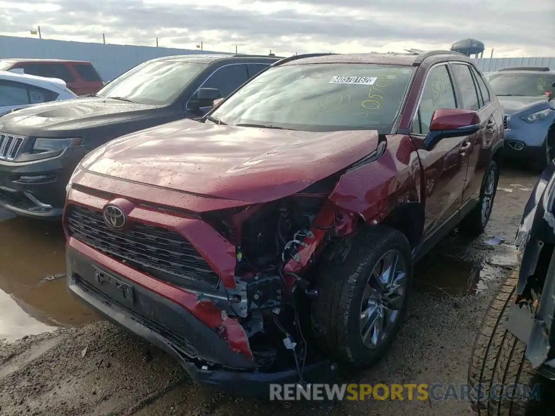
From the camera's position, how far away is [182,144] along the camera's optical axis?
2.64 metres

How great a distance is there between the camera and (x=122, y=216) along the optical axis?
2.13m

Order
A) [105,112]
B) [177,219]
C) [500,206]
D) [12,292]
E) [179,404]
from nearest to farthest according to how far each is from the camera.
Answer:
[177,219] → [179,404] → [12,292] → [105,112] → [500,206]

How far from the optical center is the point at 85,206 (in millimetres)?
2355

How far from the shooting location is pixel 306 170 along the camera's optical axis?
210cm

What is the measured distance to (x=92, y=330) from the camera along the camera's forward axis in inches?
118

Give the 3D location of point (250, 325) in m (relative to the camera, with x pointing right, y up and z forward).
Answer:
(-0.12, -0.54, 2.04)

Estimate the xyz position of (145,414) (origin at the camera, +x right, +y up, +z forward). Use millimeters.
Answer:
(-675, -1056, 2279)

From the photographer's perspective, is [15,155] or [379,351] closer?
[379,351]

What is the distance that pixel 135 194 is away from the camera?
214 cm

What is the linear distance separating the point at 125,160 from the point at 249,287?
105 centimetres

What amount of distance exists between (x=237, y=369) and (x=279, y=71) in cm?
268

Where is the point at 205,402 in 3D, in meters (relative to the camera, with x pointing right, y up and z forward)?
(-0.38, -1.03, 2.36)

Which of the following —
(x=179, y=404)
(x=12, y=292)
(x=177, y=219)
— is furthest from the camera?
(x=12, y=292)

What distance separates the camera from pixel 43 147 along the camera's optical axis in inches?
160

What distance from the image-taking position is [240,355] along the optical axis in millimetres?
1970

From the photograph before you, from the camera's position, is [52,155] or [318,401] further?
[52,155]

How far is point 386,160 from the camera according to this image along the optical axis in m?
2.46

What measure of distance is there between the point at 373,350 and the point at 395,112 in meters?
1.50

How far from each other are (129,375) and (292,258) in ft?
4.15

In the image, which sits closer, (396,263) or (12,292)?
(396,263)

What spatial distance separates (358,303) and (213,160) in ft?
3.42

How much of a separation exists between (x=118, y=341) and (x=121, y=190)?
3.90 ft
